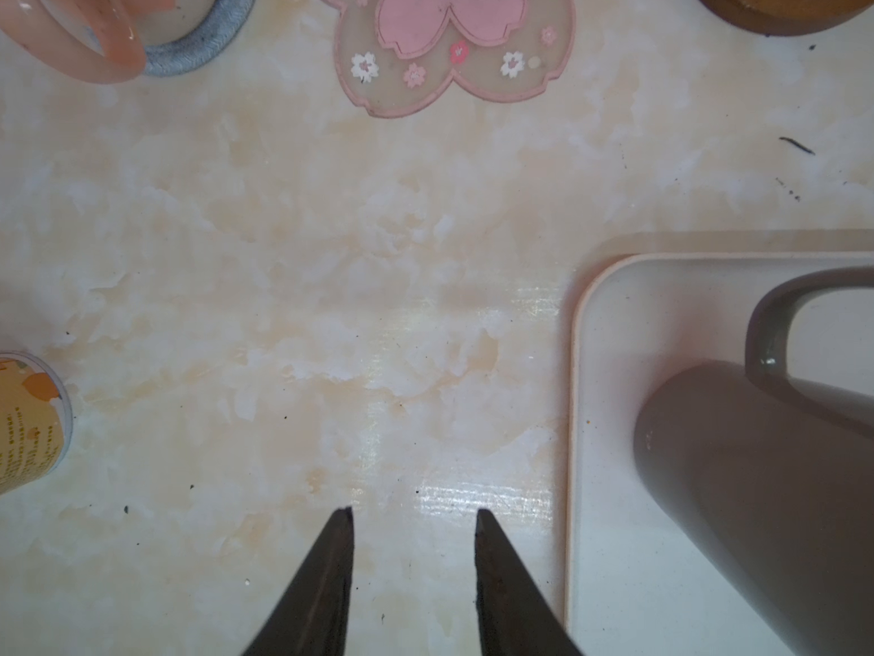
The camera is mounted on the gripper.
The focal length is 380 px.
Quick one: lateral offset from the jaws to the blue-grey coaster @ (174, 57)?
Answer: The arm's lateral step to align the jaws with the blue-grey coaster @ (174, 57) is 12.7 centimeters to the left.
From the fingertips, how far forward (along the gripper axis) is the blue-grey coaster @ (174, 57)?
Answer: For the fingertips to be even with the blue-grey coaster @ (174, 57), the arm must advance 17.4 centimeters.
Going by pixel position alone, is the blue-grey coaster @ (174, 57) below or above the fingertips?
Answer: The blue-grey coaster @ (174, 57) appears above the fingertips in the camera image.
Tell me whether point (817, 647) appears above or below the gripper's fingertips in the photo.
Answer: Point (817, 647) appears below the gripper's fingertips in the photo.
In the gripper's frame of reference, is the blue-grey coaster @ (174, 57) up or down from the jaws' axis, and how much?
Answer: The up/down move of the end effector in its own frame that lines it up with the blue-grey coaster @ (174, 57) is 11.0 centimeters up.
